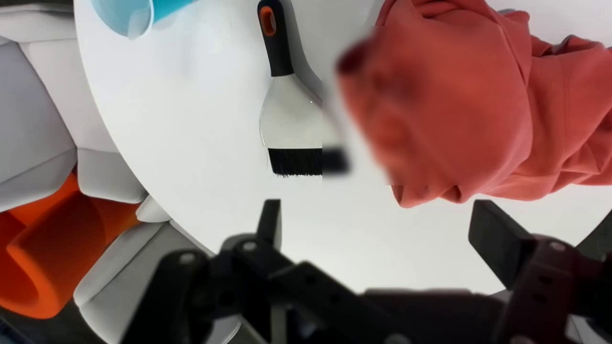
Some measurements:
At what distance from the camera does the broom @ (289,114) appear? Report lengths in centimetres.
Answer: Approximately 56.5 cm.
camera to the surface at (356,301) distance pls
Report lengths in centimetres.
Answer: I'd say 8.4 cm.
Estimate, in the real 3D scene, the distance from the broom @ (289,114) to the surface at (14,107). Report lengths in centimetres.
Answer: approx 110.1 cm
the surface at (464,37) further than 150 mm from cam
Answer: yes
